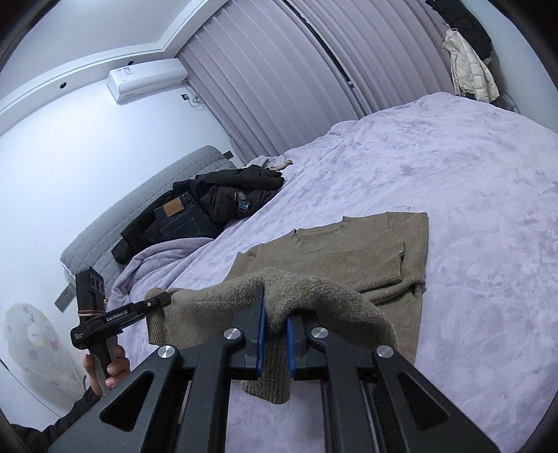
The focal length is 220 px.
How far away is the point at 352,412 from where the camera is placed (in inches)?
1.61

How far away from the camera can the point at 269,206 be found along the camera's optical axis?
0.821m

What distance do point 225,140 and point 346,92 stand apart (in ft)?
4.781

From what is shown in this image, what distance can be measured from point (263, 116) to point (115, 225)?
167.5cm

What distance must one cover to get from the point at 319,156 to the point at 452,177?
2.605ft

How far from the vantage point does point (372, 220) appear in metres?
0.378

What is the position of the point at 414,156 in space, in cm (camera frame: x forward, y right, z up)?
(45.2, 37.6, 21.8)

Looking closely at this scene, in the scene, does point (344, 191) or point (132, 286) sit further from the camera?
point (132, 286)

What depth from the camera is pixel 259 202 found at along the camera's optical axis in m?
0.867

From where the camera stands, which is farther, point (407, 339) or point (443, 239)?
point (443, 239)

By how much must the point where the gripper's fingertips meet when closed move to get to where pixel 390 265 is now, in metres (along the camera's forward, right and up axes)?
(0.123, 0.154, 0.000)

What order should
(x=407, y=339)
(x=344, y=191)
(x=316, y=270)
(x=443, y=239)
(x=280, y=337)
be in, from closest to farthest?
(x=280, y=337) < (x=407, y=339) < (x=443, y=239) < (x=316, y=270) < (x=344, y=191)

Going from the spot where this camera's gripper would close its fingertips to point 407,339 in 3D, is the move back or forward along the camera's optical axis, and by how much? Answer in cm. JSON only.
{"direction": "forward", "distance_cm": 4.5}

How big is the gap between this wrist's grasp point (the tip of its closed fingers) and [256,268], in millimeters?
369

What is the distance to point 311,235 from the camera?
18.75 inches

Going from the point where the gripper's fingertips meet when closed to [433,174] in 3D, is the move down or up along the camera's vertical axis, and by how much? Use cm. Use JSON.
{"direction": "up", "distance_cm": 17.6}

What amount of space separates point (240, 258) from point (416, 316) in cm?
43.5

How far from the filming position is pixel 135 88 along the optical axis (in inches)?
51.67

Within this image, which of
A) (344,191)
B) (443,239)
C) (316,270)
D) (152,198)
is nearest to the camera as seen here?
(443,239)

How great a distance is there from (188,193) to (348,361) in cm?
98.2

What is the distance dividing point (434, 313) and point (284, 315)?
194mm

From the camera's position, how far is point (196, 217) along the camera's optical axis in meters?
0.918

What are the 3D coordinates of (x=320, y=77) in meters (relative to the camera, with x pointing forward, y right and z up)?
(1.422, 0.406, 1.377)

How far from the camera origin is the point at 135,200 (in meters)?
1.232

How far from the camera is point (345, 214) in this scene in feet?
1.543

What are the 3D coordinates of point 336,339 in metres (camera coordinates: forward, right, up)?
(0.072, 0.024, -0.038)

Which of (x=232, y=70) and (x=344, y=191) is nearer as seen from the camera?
(x=344, y=191)
